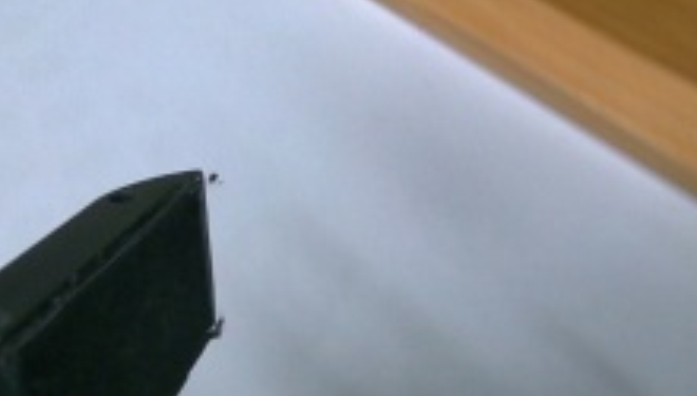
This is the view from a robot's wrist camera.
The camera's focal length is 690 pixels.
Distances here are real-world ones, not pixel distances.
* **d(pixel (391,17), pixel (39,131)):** 9 cm
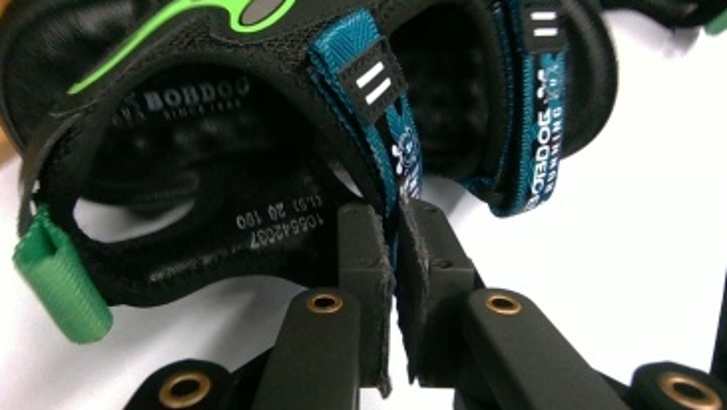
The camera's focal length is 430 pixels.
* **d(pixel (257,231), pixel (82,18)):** 7 cm
